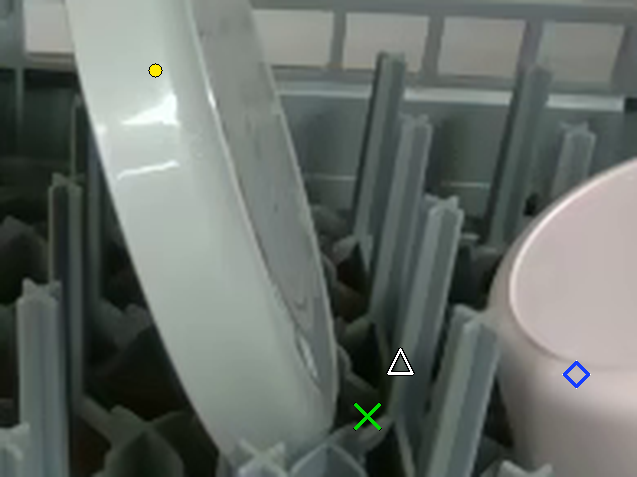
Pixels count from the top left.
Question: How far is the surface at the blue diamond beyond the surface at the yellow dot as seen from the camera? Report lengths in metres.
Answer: Approximately 0.069 meters

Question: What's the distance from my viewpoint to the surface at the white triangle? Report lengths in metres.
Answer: Approximately 0.305 meters

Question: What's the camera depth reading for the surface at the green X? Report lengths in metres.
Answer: Approximately 0.324 meters

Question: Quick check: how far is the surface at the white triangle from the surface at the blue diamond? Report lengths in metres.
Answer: Approximately 0.065 meters

